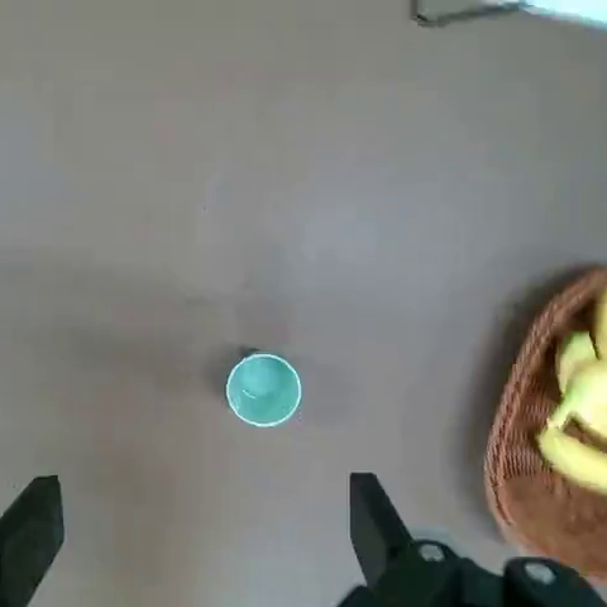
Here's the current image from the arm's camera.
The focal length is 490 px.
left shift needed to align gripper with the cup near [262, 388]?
no
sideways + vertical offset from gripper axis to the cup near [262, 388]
0.037 m right and 0.094 m down
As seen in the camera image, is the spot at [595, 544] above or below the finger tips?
below
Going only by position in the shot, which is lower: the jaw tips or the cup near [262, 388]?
the jaw tips
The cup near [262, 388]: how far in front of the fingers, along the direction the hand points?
roughly 0.419 m
